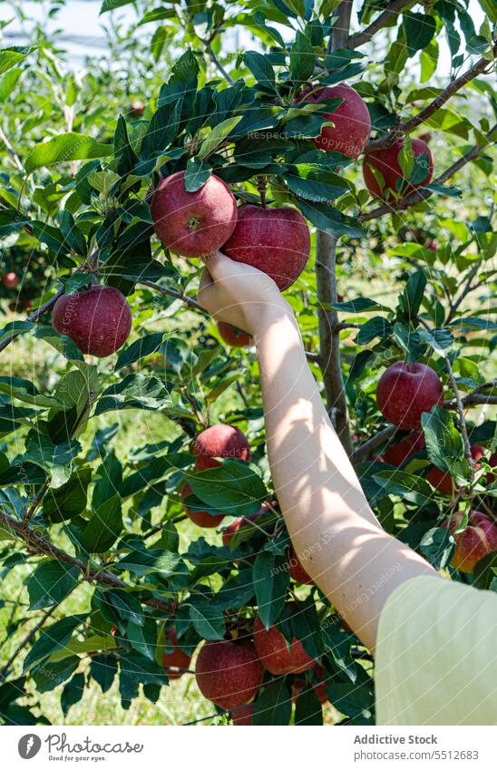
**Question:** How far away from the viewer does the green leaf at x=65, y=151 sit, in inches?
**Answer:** 44.9in

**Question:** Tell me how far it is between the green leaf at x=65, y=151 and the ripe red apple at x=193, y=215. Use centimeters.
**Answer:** 15.9cm

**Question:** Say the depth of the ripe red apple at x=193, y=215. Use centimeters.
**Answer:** 108.0cm

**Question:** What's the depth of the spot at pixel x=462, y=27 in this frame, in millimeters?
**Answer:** 1367mm

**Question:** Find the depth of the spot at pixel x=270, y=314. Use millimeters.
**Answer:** 1103mm

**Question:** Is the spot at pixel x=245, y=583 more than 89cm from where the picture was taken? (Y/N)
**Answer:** Y

